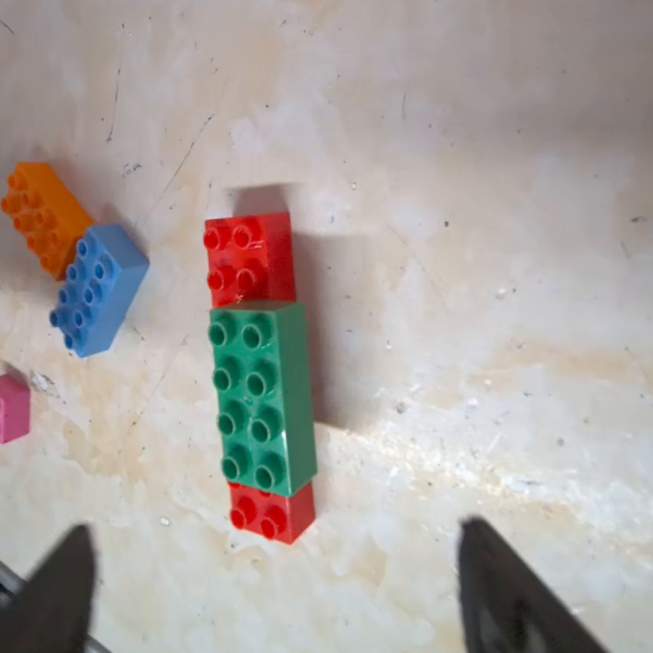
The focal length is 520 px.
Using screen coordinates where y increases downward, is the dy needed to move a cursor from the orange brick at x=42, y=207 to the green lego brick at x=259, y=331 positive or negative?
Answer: Positive
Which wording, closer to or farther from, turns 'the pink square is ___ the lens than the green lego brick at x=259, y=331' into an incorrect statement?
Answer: Closer to
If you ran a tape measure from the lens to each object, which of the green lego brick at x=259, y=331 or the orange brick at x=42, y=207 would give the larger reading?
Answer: The orange brick
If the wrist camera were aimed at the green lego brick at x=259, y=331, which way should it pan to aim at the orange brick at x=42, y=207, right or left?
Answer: Left
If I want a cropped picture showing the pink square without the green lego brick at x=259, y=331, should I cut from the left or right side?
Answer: Right
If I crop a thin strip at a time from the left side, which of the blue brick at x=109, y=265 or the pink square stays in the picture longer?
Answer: The blue brick
